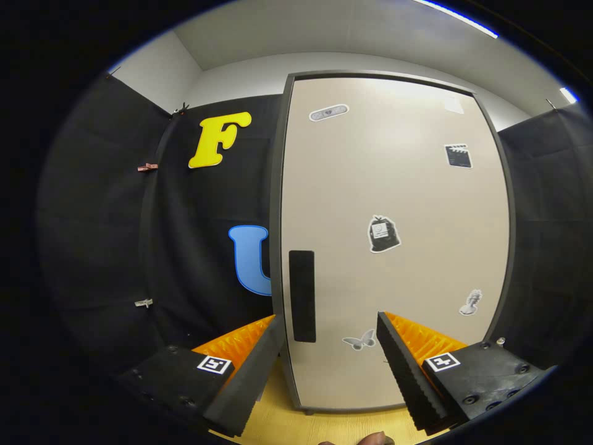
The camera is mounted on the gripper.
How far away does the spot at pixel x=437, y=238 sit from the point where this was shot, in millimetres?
Roughly 222 millimetres.
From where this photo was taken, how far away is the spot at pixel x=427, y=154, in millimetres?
Roughly 229 millimetres.
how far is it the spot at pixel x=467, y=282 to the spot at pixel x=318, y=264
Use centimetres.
Roughly 22.7 centimetres.
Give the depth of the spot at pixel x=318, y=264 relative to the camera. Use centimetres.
Roughly 25.5 centimetres.
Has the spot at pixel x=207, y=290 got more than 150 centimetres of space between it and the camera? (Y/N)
N.
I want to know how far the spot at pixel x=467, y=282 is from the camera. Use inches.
Roughly 8.1 inches.
